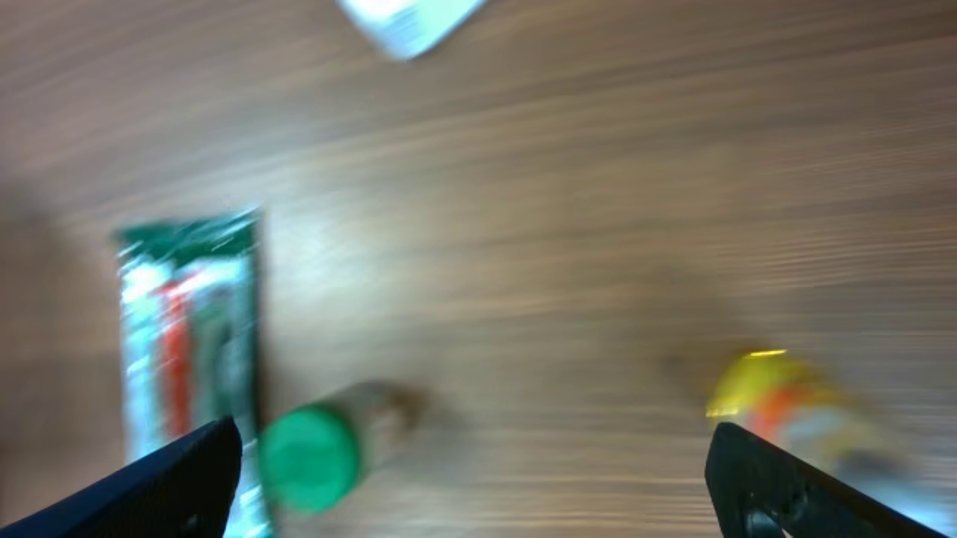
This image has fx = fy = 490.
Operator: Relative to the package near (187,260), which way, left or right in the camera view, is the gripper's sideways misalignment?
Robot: Right
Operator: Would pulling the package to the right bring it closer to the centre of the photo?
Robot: Yes
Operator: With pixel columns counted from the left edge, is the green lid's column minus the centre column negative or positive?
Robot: Negative
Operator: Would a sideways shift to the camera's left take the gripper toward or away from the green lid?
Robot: Toward
